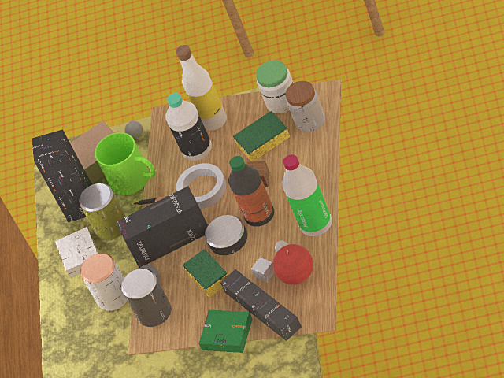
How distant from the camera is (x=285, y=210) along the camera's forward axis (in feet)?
13.684

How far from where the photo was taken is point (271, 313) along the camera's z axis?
397.0 centimetres

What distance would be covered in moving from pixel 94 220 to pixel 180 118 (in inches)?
11.03

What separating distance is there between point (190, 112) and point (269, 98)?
0.183m

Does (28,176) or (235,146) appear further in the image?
(28,176)

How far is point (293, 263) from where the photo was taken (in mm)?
3990

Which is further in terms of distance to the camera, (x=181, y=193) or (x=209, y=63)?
(x=209, y=63)

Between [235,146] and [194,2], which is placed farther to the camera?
[194,2]

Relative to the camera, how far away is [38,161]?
4160 millimetres

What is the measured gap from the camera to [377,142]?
5390 millimetres

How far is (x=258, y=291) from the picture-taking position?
401.1cm

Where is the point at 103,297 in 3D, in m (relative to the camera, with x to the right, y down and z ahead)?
(-0.303, 0.221, 4.092)

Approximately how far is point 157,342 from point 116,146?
19.55 inches

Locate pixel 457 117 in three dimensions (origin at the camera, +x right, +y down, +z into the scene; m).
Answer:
(0.549, -0.191, 5.369)

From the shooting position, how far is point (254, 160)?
14.030 feet

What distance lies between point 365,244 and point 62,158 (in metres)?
1.251

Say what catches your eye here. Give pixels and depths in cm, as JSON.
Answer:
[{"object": "bottle", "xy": [187, 128], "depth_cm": 424.6}]

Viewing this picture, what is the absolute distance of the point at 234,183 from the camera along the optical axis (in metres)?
4.074
